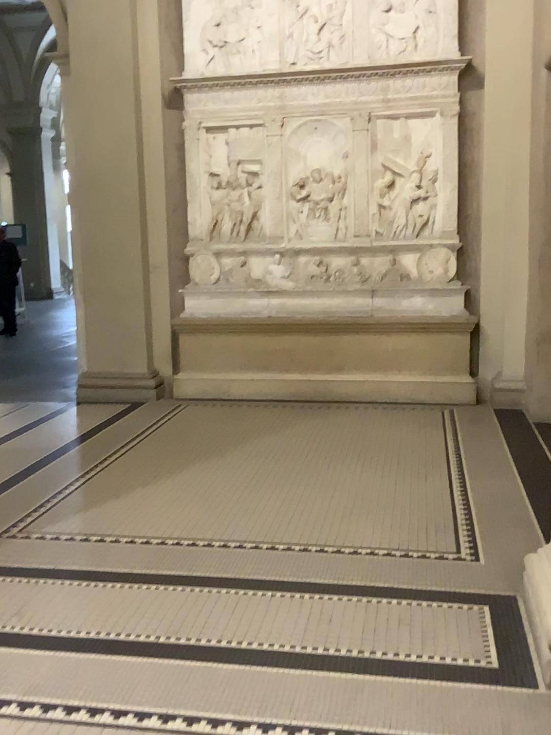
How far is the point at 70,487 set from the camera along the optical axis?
4841mm

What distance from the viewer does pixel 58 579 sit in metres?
3.67

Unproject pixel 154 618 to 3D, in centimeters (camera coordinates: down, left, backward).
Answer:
(100, 48, -329)

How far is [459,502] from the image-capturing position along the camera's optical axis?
14.9 ft

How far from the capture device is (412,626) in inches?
126

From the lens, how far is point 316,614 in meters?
3.30

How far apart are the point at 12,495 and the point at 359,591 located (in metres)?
2.24

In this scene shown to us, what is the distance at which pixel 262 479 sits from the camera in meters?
4.94

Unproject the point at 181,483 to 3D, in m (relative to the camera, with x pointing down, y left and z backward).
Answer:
(0.69, 0.56, -4.90)

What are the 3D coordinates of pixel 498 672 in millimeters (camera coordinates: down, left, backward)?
(1049, -766, -2849)

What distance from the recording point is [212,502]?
4579 mm

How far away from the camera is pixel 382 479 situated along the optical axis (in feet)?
16.1

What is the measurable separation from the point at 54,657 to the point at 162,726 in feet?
2.02

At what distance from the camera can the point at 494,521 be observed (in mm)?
4268
